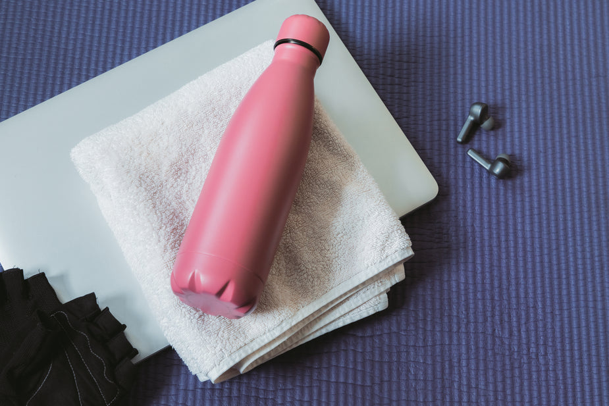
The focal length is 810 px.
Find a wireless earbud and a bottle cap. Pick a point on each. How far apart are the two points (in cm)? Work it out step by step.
Wireless earbud: at (494, 166), depth ≈ 78.5 cm
Bottle cap: at (305, 33), depth ≈ 64.7 cm
Offset in the image plane ≈ 20.9 cm
Depth offset = 78.5 - 64.7 = 13.8 cm
Straight-line distance = √(offset in the image plane² + depth offset²) = √(20.9² + 13.8²) = 25.0 cm
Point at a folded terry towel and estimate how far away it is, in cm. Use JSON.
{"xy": [311, 243], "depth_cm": 69.0}
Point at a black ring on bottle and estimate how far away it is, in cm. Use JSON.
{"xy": [300, 43], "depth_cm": 64.6}
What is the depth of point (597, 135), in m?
0.82
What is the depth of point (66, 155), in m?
0.72
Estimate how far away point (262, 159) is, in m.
0.61
